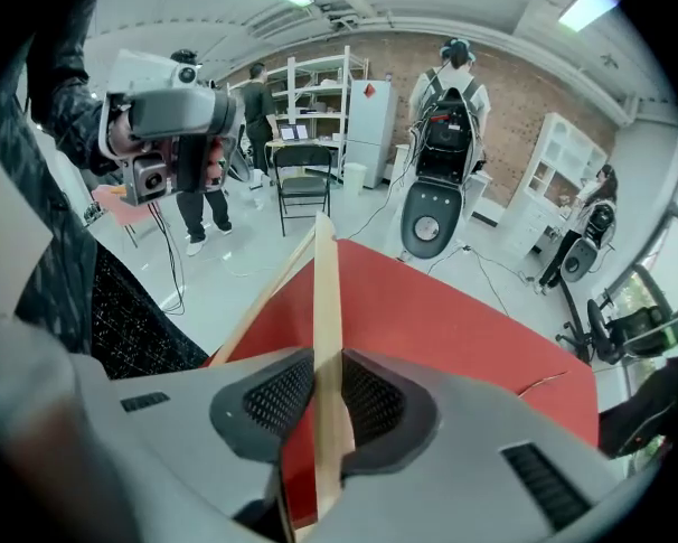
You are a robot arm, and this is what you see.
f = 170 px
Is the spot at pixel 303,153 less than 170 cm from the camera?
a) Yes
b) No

a)

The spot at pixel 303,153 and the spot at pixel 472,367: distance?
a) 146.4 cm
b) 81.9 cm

a)

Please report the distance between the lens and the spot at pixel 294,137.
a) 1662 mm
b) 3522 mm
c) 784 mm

a)

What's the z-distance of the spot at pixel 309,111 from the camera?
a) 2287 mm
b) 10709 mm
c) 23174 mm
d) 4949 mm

a)

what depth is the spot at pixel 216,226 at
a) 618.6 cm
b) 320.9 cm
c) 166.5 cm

c)

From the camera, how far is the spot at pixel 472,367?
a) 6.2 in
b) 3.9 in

a)

